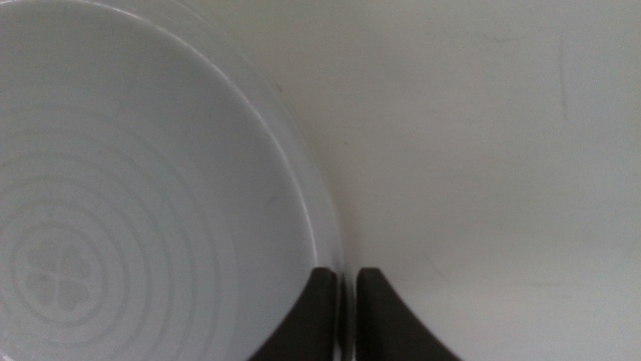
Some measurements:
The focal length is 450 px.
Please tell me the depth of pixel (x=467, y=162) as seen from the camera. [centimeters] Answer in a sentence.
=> It's roughly 12 centimetres from the lens.
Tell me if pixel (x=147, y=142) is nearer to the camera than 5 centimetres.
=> Nope.
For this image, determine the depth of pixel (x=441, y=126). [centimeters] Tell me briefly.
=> Approximately 12 centimetres.
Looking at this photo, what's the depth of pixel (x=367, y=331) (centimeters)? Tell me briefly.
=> 10 centimetres.
